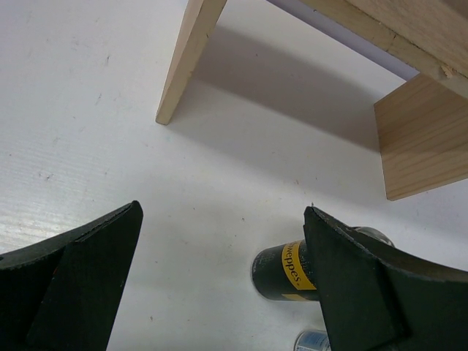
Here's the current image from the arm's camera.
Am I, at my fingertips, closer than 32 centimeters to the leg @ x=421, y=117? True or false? False.
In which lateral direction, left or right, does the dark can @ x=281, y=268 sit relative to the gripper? Right.
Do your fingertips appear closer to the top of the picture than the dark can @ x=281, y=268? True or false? True.
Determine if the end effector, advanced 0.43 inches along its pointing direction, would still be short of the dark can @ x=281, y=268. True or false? True.
